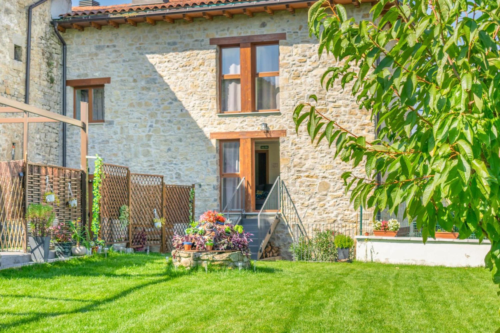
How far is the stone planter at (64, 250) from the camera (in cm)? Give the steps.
Edges: (54, 246), (72, 246)
Actual size ≈ 32.0 cm
Size in the image = 72 − 54 = 18 px
Focal length ≈ 560 px
Distance = focal length × actual size / size in the image = 560 × 32.0 / 18 = 995.6 cm
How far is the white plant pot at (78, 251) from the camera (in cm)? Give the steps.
Edges: (71, 251), (86, 250)
Actual size ≈ 27.9 cm
Size in the image = √((86 − 71)² + (251 − 250)²) = 15 px
Distance = focal length × actual size / size in the image = 560 × 27.9 / 15 = 1041.6 cm
